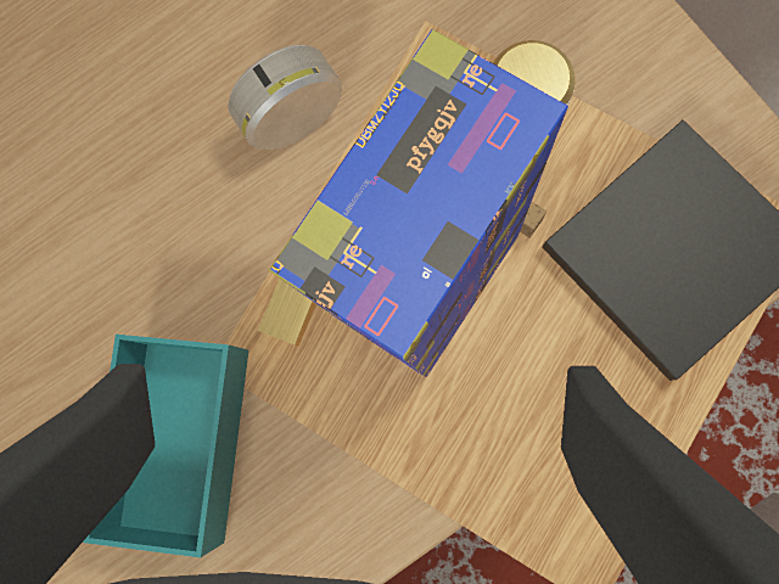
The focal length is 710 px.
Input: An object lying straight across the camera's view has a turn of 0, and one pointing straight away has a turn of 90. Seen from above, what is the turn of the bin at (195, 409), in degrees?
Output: 84 deg
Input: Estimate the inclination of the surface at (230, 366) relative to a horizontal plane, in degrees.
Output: 88 deg
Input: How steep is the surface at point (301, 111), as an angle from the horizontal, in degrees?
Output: 90 deg
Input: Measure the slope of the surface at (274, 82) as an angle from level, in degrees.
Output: 2 deg
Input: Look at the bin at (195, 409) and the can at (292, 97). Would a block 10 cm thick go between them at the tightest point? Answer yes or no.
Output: yes
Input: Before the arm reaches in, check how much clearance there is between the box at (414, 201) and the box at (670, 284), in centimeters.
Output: 2 cm
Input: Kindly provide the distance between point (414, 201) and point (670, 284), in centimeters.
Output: 29 cm
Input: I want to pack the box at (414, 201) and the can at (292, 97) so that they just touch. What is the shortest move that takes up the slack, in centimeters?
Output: 10 cm
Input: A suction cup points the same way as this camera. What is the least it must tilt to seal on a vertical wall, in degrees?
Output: 80 deg
